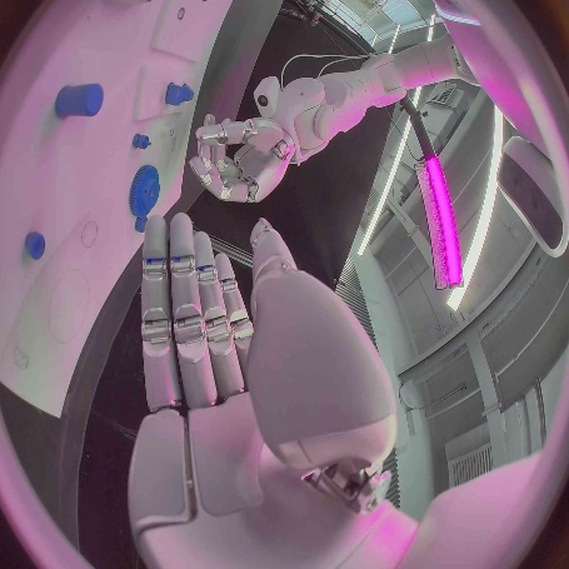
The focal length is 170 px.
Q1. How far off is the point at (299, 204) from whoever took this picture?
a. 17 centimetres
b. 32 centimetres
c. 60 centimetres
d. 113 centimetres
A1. d

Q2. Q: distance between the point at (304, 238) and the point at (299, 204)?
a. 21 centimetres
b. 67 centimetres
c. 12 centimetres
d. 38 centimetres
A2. a

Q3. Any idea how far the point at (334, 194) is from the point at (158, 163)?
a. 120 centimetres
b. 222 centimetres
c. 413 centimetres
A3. a

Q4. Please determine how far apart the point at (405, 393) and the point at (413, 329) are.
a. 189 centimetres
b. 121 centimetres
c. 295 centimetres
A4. b

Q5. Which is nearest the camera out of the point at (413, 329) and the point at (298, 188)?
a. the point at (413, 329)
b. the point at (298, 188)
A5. b

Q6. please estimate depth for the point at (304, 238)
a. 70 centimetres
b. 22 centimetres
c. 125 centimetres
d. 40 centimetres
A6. c

